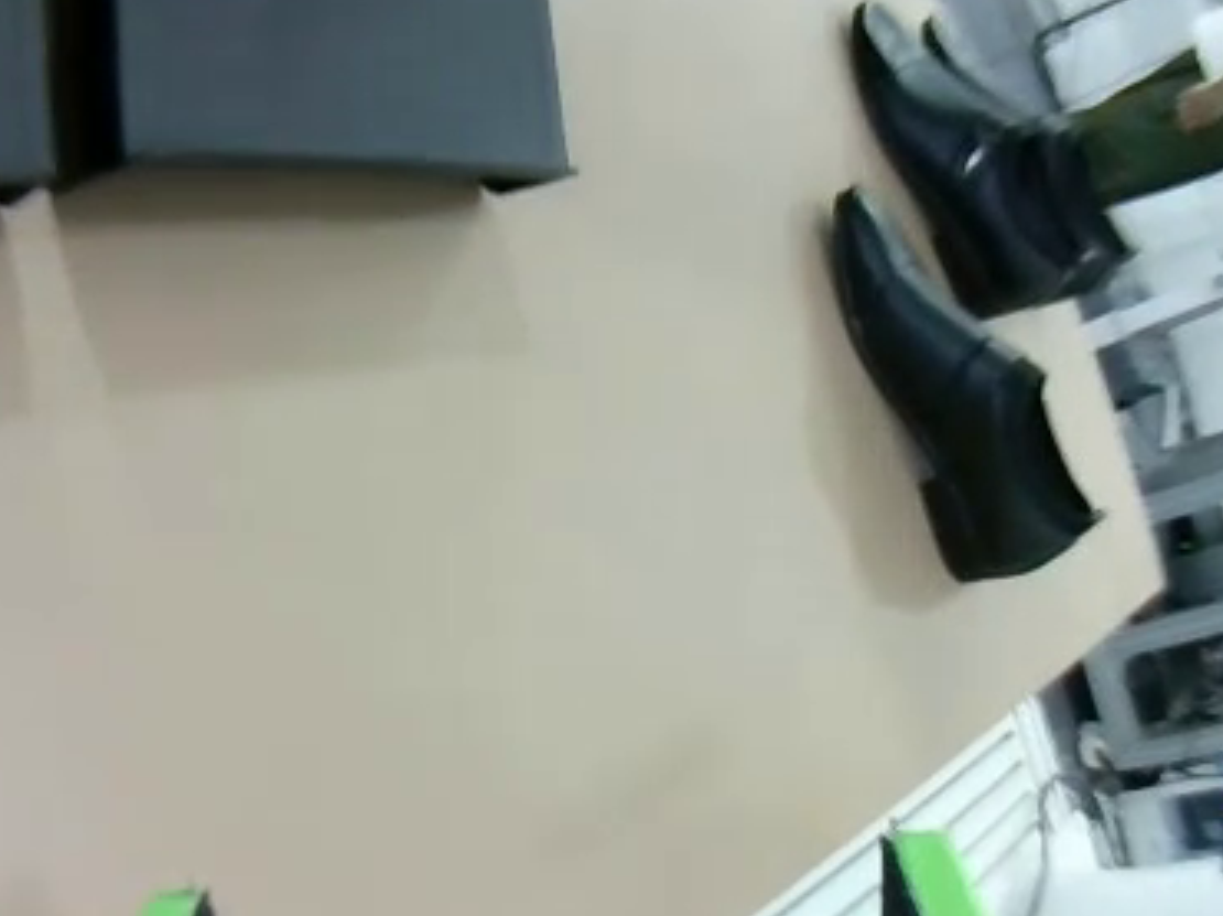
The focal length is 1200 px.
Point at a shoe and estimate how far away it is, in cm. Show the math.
Position in the image: (1006, 507)
Endpoints: (890, 223), (1035, 568)
Apparent size = sqrt((1035 - 890)^2 + (568 - 223)^2) = 374 px
Actual size: about 24.0 cm
Depth = focal length * actual size / apparent size = 1200 * 24.0 / 374 = 77.0 cm
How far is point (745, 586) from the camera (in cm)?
61.8
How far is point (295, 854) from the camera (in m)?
0.42
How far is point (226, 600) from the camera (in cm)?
43.0
